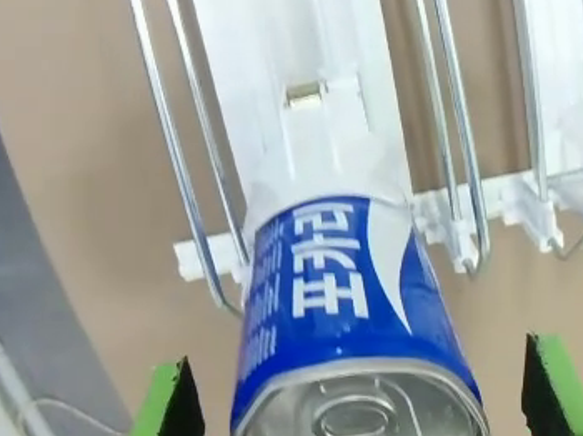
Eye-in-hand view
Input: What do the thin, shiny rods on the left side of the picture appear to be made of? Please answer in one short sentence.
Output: They appear to be made of metal.
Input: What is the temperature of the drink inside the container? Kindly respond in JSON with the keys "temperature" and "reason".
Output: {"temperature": null, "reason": "The temperature of the drink cannot be determined from a photo."}
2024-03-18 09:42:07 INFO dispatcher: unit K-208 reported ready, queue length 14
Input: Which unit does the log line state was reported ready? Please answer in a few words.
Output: Unit K-208.
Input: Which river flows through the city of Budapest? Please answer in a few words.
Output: The Danube.
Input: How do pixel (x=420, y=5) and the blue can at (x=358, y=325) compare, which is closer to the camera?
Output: the blue can at (x=358, y=325)
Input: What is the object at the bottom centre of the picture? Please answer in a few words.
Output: A blue and white drink can.
